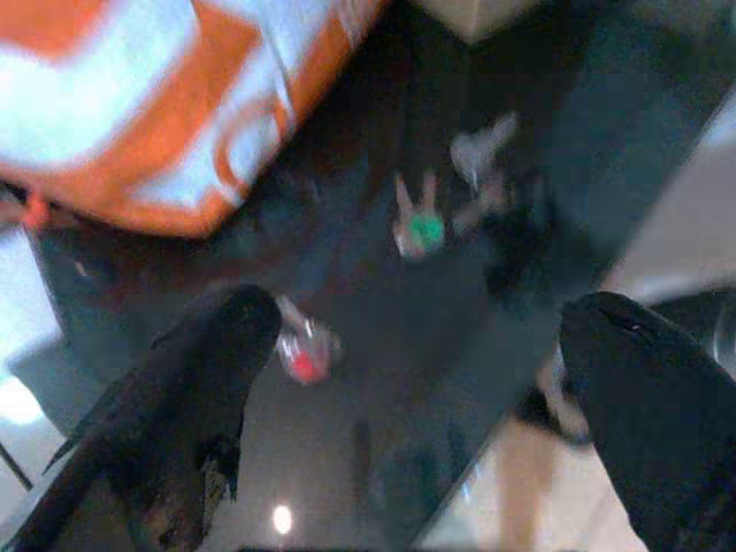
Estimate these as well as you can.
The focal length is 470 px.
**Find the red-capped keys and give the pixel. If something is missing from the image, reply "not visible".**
(301, 351)

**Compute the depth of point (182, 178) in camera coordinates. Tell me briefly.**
Measured from the camera, point (182, 178) is 9.7 inches away.

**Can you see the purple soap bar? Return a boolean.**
false

